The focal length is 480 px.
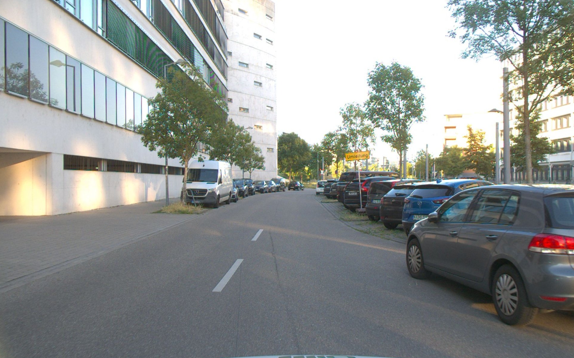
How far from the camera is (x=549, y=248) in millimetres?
4721

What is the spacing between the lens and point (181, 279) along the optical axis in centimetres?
757

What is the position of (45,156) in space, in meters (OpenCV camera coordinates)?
(-9.30, -0.81, 18.72)

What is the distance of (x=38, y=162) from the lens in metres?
18.7

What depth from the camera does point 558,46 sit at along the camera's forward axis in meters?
9.84

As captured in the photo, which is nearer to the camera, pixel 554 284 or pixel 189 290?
pixel 554 284

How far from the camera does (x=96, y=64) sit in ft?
74.1

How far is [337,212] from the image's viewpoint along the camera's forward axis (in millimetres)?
23774

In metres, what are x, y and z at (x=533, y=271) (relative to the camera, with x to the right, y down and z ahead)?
(2.49, 0.89, 4.88)

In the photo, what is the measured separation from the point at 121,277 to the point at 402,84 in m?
17.1

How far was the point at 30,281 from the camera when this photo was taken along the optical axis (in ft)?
24.3

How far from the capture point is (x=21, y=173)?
18750 mm

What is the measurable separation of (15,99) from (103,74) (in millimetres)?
7548

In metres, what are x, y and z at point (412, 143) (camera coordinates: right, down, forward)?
(5.82, -1.58, 22.34)

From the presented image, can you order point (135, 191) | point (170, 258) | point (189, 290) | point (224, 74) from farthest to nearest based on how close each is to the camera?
point (224, 74), point (135, 191), point (170, 258), point (189, 290)

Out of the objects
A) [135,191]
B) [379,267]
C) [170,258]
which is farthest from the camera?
[135,191]

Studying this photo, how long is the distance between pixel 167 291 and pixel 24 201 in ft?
48.0

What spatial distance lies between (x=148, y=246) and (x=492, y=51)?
9.19 metres

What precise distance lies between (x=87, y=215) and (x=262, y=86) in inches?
2248

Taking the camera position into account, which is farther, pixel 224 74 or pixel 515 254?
pixel 224 74

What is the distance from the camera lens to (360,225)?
56.1 feet

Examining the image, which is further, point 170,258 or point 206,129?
point 206,129

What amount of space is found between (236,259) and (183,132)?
1537 centimetres
